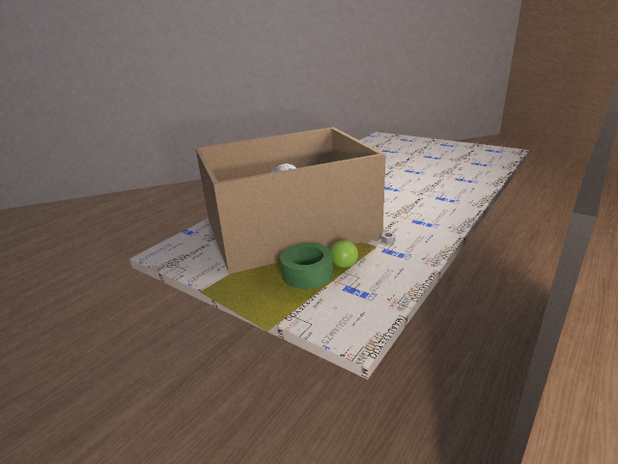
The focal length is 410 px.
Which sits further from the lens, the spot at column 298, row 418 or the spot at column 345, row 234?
The spot at column 298, row 418
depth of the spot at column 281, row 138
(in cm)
115.6 cm
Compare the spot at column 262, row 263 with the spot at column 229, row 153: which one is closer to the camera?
The spot at column 262, row 263
